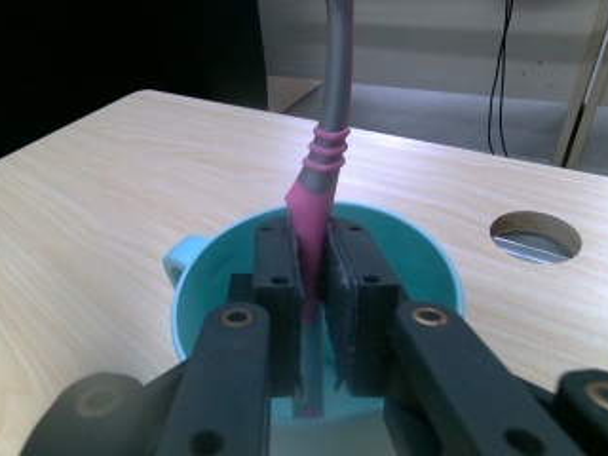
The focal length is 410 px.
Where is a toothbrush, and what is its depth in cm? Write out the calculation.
Position in the image: (308, 196)
Endpoints: (287, 205), (332, 209)
Apparent size = sqrt((332 - 287)^2 + (209 - 205)^2) = 45 px
Physical size: about 1.1 cm
Distance = focal length * physical size / apparent size = 410 * 1.1 / 45 = 10.0 cm
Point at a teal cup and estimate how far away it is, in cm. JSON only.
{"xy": [202, 261], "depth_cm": 14.7}
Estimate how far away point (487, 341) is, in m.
0.210
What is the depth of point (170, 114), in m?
0.522
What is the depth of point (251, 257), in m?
0.167
